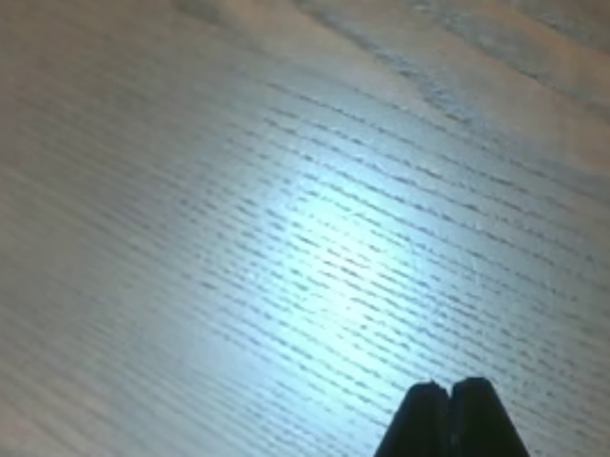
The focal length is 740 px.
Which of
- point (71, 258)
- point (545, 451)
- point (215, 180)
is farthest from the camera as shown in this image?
point (71, 258)

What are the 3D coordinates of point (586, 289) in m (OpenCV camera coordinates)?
(0.075, 0.017, 0.191)

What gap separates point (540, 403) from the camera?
0.207 metres

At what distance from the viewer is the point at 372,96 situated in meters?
0.204

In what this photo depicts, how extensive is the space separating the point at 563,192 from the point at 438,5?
0.059 m

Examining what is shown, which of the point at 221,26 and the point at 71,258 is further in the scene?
the point at 71,258

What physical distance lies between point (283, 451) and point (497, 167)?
12.5cm

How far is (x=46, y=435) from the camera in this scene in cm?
31.0

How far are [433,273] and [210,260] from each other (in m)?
0.076

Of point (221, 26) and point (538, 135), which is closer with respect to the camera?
point (538, 135)

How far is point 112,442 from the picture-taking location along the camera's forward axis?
294mm

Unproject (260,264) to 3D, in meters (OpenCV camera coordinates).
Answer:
(-0.013, 0.011, 0.239)

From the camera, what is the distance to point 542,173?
187 millimetres

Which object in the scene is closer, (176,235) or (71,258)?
(176,235)

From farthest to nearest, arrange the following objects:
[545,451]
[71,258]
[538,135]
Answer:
[71,258] → [545,451] → [538,135]

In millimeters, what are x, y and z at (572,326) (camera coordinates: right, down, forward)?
(73, 27, 196)

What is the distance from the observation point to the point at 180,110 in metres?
0.235

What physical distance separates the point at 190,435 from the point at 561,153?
0.166 meters

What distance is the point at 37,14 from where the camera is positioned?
0.823 ft

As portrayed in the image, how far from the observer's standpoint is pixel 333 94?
0.685 ft

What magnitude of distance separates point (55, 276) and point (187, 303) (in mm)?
55

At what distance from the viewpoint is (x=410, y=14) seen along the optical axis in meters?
0.191

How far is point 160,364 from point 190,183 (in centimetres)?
6.9
